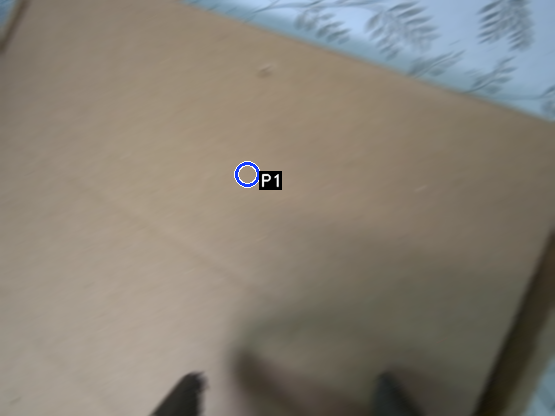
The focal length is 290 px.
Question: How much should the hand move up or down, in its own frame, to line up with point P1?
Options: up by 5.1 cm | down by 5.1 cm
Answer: up by 5.1 cm

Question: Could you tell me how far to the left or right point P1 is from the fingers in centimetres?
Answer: Left by 1.4 cm

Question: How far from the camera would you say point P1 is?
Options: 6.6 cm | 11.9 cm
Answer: 11.9 cm

